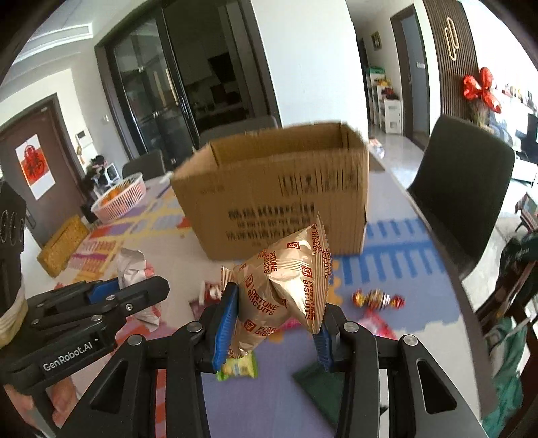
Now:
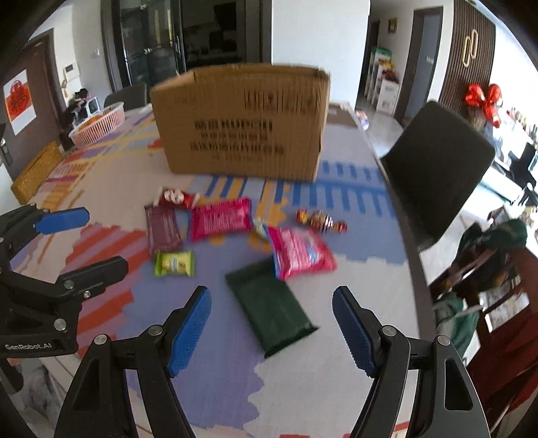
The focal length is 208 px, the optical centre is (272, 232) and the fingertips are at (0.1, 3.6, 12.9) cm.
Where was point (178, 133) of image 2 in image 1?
[211, 222]
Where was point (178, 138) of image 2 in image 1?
[211, 228]
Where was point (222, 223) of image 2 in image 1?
[278, 318]
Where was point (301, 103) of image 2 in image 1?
[341, 179]
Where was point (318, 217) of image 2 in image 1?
[375, 297]
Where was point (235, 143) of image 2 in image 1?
[276, 230]
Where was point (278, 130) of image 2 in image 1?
[321, 211]
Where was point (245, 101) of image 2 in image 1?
[281, 186]
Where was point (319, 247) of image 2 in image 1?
[382, 332]
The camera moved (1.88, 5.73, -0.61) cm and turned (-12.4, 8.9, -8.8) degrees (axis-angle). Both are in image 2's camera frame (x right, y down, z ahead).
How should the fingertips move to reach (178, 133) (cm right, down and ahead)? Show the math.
In image 1: (211, 222)
Lens distortion: too large to triangulate
Depth ≈ 24.7 cm
Right of the camera ≈ -13.2 cm
Down from the camera ≈ -13.8 cm
From the fingertips = (right, down, depth) - fingertips = (-13.2, -13.8, 24.7) - (0.1, 3.6, 12.9) = (-13.3, -17.4, 11.8) cm
Between the fingers? no
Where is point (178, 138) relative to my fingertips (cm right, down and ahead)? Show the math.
In image 1: (211, 228)
Lens distortion: too large to triangulate
Depth ≈ 25.4 cm
Right of the camera ≈ -13.5 cm
Down from the camera ≈ -13.4 cm
From the fingertips = (right, down, depth) - fingertips = (-13.5, -13.4, 25.4) - (0.1, 3.6, 12.9) = (-13.6, -17.0, 12.5) cm
Between the fingers? no
